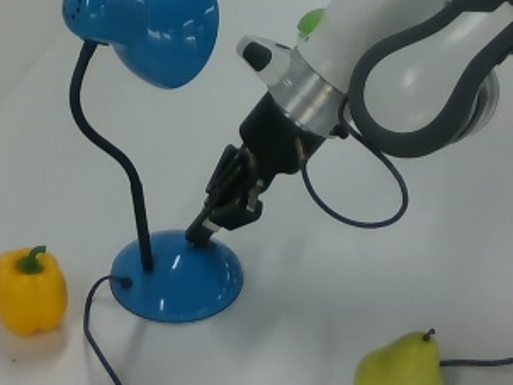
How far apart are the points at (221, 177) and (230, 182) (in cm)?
2.8
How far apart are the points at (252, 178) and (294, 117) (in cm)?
7.2
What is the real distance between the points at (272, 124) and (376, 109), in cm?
15.8
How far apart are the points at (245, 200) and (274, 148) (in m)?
0.058
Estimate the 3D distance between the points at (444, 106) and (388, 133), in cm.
4.9
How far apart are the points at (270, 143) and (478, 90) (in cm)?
21.7
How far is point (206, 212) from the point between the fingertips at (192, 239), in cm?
4.3
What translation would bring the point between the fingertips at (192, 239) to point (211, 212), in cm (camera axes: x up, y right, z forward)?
2.9, 1.8, -3.4
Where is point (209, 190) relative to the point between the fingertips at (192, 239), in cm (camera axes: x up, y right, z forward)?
5.1, 1.7, -0.5
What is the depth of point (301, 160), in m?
0.996
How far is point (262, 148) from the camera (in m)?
0.988
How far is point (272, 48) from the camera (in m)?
0.984
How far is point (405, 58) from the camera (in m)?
0.827
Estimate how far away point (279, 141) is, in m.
0.980
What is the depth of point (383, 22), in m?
0.914
